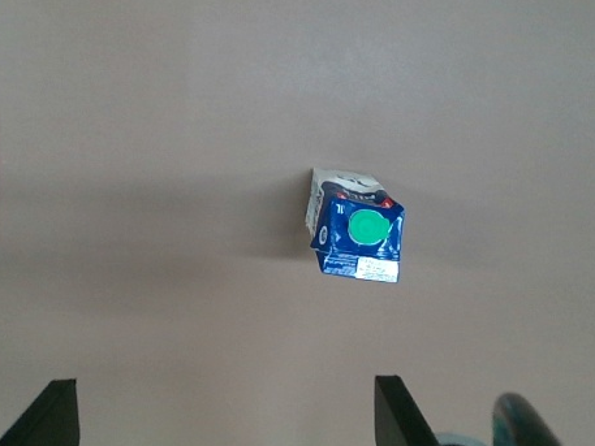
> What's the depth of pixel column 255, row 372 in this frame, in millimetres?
The camera is separated from pixel column 255, row 372 by 696 millimetres.
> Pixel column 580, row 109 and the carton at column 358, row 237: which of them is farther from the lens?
Of pixel column 580, row 109 and the carton at column 358, row 237, the one farther from the camera is pixel column 580, row 109.
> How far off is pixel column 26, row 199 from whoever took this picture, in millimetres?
The camera sees pixel column 26, row 199 at a depth of 620 millimetres.
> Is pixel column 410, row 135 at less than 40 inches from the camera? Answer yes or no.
Yes
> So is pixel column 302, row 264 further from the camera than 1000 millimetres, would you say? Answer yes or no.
No
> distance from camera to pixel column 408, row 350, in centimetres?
The distance from the camera to pixel column 408, row 350 is 70.8 centimetres.
